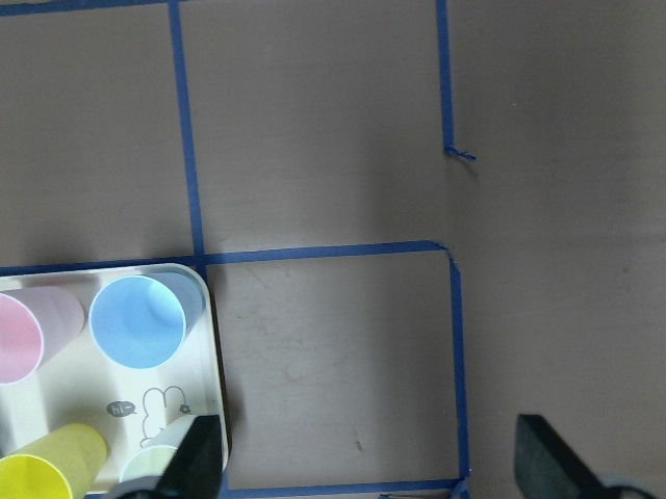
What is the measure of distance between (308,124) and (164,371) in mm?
276

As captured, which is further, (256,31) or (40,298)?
(256,31)

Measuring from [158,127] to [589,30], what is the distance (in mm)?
399

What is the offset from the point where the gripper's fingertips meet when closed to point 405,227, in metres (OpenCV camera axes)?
(0.053, -0.080, 0.292)

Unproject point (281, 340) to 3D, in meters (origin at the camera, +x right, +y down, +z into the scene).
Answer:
(-0.052, 0.086, 0.466)

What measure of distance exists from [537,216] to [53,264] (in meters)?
0.46

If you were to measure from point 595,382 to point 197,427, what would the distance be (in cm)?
44.6

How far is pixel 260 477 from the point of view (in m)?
0.48

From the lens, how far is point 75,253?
0.46 metres

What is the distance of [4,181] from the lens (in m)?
0.45

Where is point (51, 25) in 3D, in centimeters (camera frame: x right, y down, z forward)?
(-25.8, -20.6, 43.7)

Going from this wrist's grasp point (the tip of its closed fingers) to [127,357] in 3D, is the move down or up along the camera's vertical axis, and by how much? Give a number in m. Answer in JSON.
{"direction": "down", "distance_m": 0.030}

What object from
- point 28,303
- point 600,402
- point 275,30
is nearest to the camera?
point 28,303

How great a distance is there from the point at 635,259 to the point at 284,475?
15.63 inches

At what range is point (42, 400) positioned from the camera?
47.5 centimetres

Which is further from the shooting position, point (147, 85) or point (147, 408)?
point (147, 408)

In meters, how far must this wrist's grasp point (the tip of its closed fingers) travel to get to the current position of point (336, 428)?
0.34

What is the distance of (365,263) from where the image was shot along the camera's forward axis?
17.96 inches

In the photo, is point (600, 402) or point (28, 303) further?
point (600, 402)

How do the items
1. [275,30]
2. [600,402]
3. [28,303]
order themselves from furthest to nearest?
[600,402] > [275,30] > [28,303]

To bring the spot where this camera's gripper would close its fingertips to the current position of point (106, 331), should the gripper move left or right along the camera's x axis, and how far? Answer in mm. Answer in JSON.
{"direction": "left", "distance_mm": 201}

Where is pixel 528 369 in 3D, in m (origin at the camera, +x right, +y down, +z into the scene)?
(0.185, 0.114, 0.465)

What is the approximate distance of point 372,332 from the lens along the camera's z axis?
0.46 meters

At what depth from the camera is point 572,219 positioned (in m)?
0.45

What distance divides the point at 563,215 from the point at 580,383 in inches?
6.43

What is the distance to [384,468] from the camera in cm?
47.8

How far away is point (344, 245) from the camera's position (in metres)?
0.46
